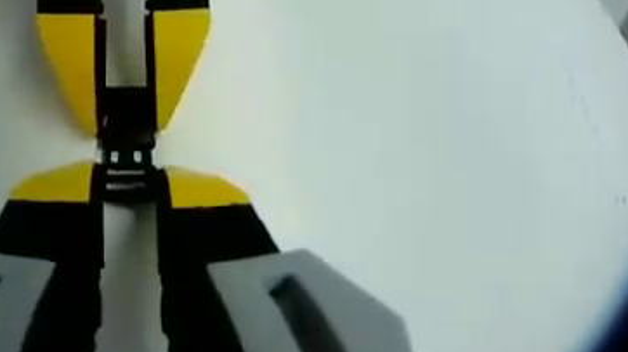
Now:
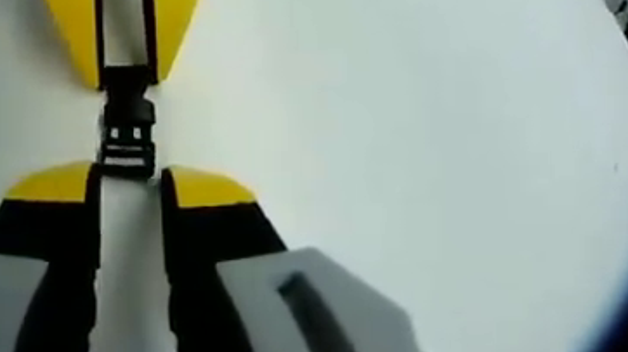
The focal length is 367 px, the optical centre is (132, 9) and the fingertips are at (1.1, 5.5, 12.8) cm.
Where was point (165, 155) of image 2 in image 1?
[163, 161]
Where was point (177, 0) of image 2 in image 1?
[181, 48]
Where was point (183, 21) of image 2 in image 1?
[186, 70]
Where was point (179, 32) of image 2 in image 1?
[182, 81]
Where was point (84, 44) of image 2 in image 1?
[80, 88]
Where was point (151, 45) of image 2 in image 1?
[152, 94]
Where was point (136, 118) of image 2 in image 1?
[136, 142]
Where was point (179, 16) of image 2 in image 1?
[182, 65]
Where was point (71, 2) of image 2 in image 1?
[68, 46]
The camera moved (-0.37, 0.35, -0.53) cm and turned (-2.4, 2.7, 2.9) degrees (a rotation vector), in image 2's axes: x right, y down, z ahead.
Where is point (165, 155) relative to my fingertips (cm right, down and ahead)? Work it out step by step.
Match in image 1: (163, 161)
Lens distortion: too large to triangulate
Estimated depth ≈ 13.9 cm
Right of the camera ≈ 1.3 cm
Down from the camera ≈ 5.9 cm
Offset = (right, down, depth) - fingertips = (1.3, 5.9, 13.9) - (1.1, 5.5, 12.8) = (0.2, 0.4, 1.1) cm
If I closed now, would that point be between the fingertips? maybe
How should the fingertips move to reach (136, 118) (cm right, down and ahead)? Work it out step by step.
Match in image 1: (136, 142)
Lens distortion: too large to triangulate
Estimated depth ≈ 13.9 cm
Right of the camera ≈ 0.1 cm
Down from the camera ≈ 4.3 cm
Offset = (right, down, depth) - fingertips = (0.1, 4.3, 13.9) - (1.1, 5.5, 12.8) = (-1.0, -1.2, 1.1) cm
If I closed now, would that point be between the fingertips? maybe
